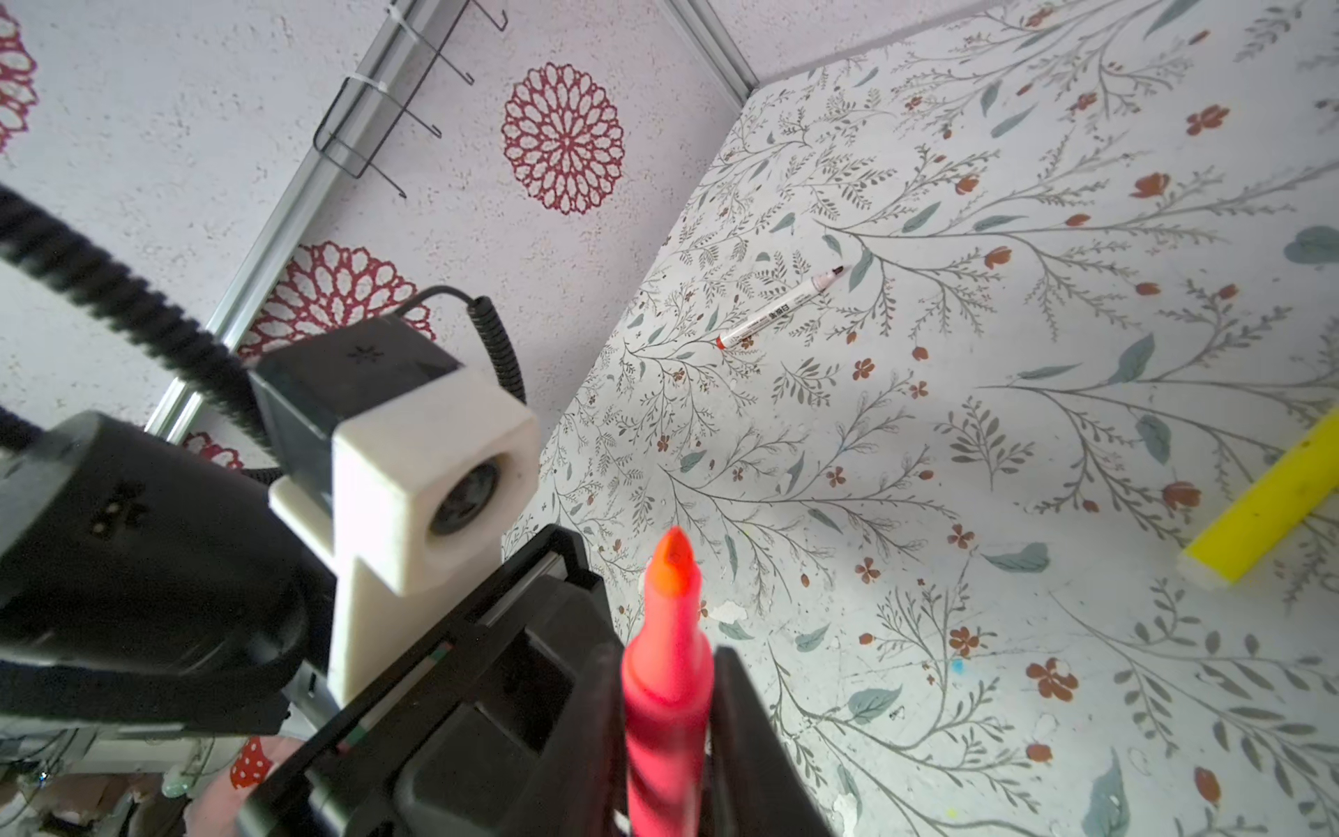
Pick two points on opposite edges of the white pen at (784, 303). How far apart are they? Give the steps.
True span ≈ 13.2 cm
Opposite edges: (717, 345), (843, 267)
Apparent span = √((843 - 717)² + (345 - 267)²) = 148 px
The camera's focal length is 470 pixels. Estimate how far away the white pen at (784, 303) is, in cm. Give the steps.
Distance = focal length · true span / apparent span = 470 · 13.2 / 148 = 41.9 cm
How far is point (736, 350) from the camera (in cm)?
45.8
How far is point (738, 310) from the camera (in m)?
0.48
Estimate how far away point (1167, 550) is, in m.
0.20
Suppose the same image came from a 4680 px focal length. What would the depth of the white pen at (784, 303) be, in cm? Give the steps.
Distance = focal length · true span / apparent span = 4680 · 13.2 / 148 = 417.4 cm
